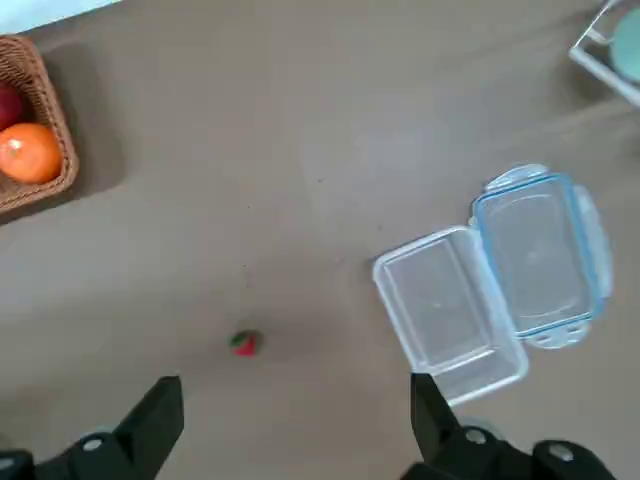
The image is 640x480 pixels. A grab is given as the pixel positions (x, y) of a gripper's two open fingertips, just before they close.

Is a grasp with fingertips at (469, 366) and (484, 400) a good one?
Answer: Yes

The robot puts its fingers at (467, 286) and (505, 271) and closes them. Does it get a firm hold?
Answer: Yes

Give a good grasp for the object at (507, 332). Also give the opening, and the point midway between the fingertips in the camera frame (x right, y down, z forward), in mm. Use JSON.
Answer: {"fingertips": [[392, 342], [412, 333]], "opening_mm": 27, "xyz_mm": [103, 123, 493]}

